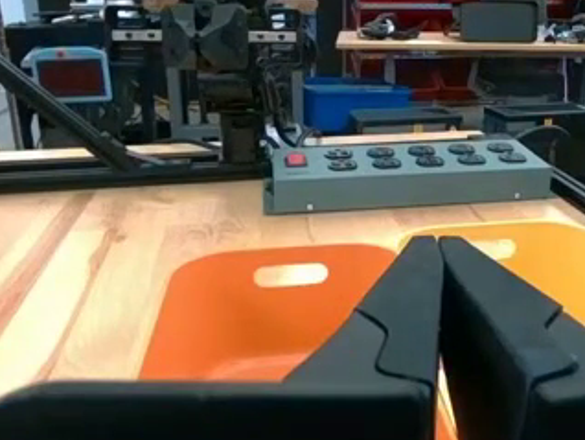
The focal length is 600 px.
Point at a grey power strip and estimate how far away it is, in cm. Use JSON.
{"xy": [475, 170], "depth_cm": 66.3}
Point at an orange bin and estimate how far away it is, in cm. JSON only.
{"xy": [258, 304], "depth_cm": 37.9}
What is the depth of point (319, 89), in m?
2.618
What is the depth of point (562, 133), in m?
2.438
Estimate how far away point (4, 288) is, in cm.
48.3
